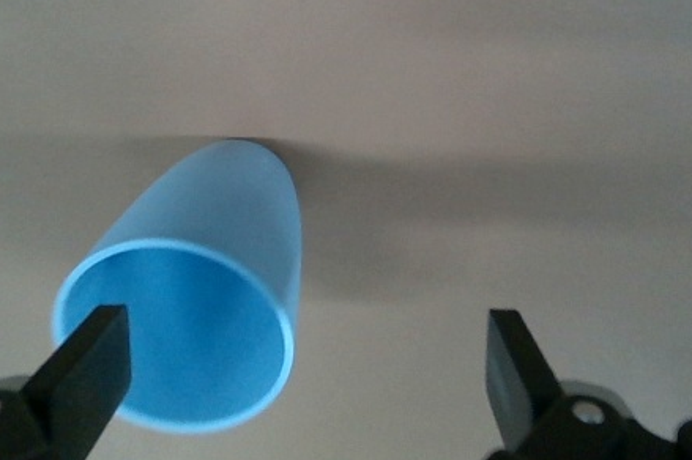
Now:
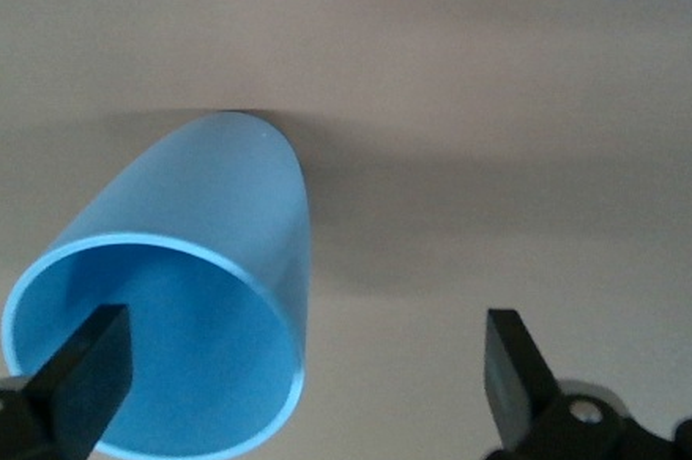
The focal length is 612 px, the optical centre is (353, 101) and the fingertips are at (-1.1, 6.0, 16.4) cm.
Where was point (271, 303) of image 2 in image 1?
[269, 295]
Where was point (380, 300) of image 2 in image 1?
[369, 305]
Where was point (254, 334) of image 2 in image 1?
[254, 322]
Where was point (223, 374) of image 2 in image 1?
[227, 356]
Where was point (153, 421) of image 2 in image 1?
[166, 394]
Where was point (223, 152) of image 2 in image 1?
[228, 173]
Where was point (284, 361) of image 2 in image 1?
[279, 345]
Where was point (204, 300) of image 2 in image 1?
[211, 294]
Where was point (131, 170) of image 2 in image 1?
[156, 186]
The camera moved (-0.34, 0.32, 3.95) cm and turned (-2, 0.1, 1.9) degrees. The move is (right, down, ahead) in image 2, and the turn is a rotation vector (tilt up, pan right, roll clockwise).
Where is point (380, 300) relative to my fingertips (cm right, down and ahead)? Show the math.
Match in image 1: (369, 305)
Lens distortion: small
Without the rotation = (369, 305) rotated by (2, -0.1, -1.9) degrees = (374, 281)
Disparity in y = 281 - 300 = -19 px
Pixels from centre = 281 - 101 = 180 px
Depth = (focal length * move down - pixels from centre * move ahead) / disparity = (612 * 0.32 - 180 * 3.95) / (-19) = (195.84 - 711) / (-19) = -515.16 / (-19) = 27.1 cm
Right of the camera = (x - centre x) * depth / focal length = (380 - 353) * 27.1 / 612 = 1.2 cm
Down from the camera = (y - centre y) * depth / focal length = (300 - 101) * 27.1 / 612 = 8.8 cm
From the fingertips = (right, down, depth) - fingertips = (1.2, 8.8, 27.1) - (-1.1, 6.0, 16.4) = (2.3, 2.8, 10.7) cm
Would the fingertips close on that exact spot? no
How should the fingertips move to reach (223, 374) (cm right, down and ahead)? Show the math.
Match in image 1: (227, 356)
Lens distortion: small
Without the rotation = (227, 356) rotated by (2, -0.1, -1.9) degrees = (236, 335)
Disparity in y = 335 - 374 = -39 px
Pixels from centre = 335 - 101 = 234 px
Depth = (focal length * move down - pixels from centre * move ahead) / disparity = (612 * 0.32 - 234 * 3.95) / (-39) = (195.84 - 924.3) / (-39) = -728.46 / (-39) = 18.7 cm
Right of the camera = (x - centre x) * depth / focal length = (223 - 353) * 18.7 / 612 = -4.0 cm
Down from the camera = (y - centre y) * depth / focal length = (374 - 101) * 18.7 / 612 = 8.3 cm
From the fingertips = (right, down, depth) - fingertips = (-4.0, 8.3, 18.7) - (-1.1, 6.0, 16.4) = (-2.9, 2.3, 2.3) cm
Would the fingertips close on that exact spot? no
